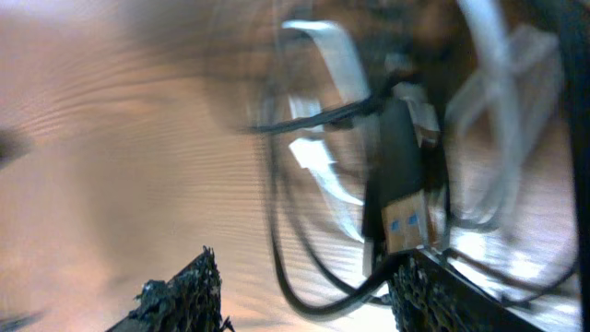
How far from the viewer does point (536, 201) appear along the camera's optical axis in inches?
5.03

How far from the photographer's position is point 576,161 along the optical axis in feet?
0.391

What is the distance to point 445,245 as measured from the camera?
14.9cm

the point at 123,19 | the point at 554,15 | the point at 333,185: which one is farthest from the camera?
the point at 123,19

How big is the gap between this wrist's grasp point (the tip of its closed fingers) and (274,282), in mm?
136

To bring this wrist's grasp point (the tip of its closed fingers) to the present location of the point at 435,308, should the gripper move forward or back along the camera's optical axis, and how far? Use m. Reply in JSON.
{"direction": "back", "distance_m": 0.031}

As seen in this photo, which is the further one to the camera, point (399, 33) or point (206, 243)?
point (206, 243)

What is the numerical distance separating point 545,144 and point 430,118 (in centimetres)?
4.6

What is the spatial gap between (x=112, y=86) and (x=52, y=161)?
0.753 feet

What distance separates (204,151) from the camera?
0.814 ft

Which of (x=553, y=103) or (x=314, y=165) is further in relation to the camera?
(x=314, y=165)

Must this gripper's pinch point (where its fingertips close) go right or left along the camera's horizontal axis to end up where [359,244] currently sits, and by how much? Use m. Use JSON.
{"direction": "right", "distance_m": 0.040}

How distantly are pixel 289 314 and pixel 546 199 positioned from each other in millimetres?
170

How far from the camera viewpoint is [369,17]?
0.159 m

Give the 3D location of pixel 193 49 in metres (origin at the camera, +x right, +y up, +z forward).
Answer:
(-0.081, 0.094, 0.242)

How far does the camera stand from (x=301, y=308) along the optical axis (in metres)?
0.208

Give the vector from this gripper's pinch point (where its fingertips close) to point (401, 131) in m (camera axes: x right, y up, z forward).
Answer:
(0.056, 0.052, 0.058)

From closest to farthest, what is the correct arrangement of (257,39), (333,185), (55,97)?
(333,185)
(257,39)
(55,97)

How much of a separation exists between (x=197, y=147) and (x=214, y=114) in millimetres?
35

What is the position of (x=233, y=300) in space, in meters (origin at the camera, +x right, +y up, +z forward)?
(-0.049, -0.113, 0.248)

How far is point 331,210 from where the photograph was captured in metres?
0.186

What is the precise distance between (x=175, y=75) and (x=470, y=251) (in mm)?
251

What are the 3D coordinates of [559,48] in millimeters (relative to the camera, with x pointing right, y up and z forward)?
(107, 46, 118)

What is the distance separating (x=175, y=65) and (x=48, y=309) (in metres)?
0.579

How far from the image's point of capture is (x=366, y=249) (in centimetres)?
17.5

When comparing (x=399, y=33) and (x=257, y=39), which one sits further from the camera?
(x=257, y=39)

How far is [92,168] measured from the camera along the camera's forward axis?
0.375 meters
